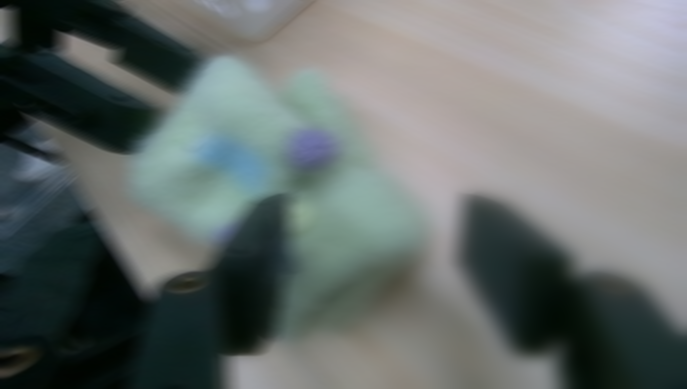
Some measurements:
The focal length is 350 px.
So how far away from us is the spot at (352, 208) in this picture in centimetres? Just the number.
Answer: 12.8
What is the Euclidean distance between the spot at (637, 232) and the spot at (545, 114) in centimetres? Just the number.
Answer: 5.9
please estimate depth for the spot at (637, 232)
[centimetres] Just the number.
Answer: 12.3
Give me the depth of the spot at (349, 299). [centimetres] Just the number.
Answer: 13.3
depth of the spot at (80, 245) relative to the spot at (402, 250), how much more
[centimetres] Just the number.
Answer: 15.3
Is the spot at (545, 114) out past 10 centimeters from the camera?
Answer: yes
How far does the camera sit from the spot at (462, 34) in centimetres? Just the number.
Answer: 18.8
